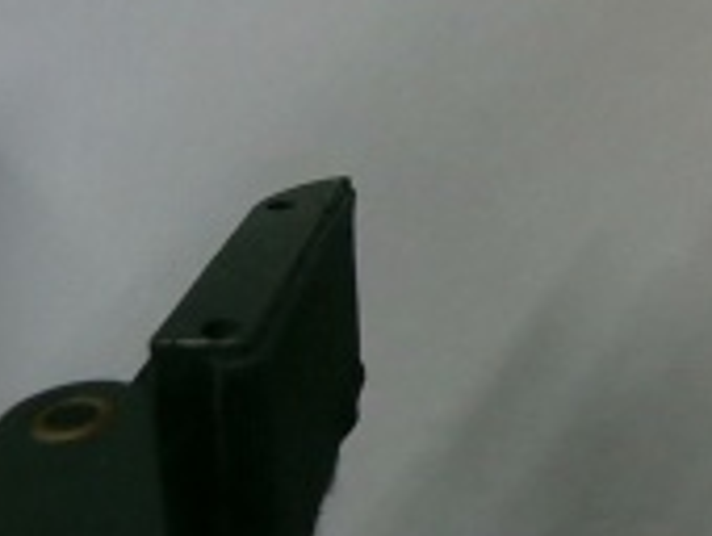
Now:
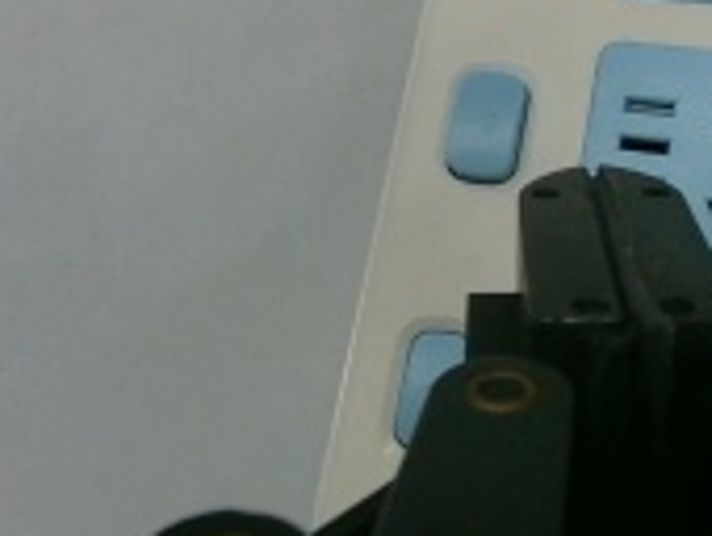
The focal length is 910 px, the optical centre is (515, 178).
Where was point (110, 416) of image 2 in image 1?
out of view
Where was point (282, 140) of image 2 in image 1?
out of view
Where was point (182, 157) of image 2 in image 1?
out of view
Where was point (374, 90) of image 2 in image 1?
out of view
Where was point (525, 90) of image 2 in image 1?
out of view
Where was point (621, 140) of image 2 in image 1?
out of view
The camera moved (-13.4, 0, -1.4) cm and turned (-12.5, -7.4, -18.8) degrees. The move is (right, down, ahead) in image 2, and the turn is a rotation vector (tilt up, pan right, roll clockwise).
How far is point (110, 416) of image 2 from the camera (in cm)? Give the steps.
Match in image 1: out of view, so can't triangulate
Depth by eye ≈ 17.5 cm
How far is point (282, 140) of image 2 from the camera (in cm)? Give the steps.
Match in image 1: out of view, so can't triangulate
Depth by eye ≈ 18.5 cm
